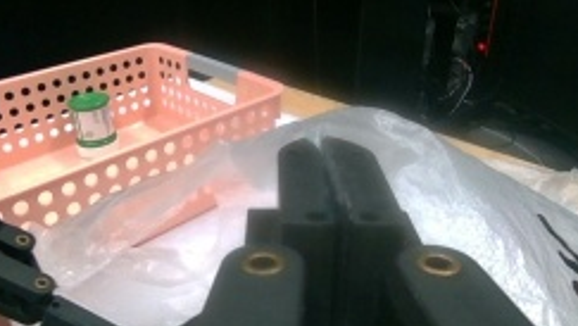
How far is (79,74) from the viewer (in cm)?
51.0

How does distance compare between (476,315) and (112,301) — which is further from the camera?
(112,301)

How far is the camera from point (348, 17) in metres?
1.518

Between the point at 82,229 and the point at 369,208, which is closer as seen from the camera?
the point at 369,208

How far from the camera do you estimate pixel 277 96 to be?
16.40 inches

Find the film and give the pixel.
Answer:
(517, 227)

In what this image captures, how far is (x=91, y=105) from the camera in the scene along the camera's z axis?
1.561 feet

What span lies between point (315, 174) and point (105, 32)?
129.5cm

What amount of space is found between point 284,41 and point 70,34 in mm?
624

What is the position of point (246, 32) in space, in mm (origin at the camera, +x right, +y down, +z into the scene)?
(-131, -399, 1579)

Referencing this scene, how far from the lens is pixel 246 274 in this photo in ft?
0.233

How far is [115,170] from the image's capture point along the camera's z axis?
34.1 centimetres

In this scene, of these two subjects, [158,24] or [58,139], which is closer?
[58,139]

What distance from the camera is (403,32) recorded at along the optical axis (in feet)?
5.373

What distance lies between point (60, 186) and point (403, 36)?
1.484 m

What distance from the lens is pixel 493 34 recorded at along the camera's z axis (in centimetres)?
196.9

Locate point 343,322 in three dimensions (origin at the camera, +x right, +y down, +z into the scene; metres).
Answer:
(0.009, 0.026, 0.083)

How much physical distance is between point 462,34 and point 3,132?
5.862 ft
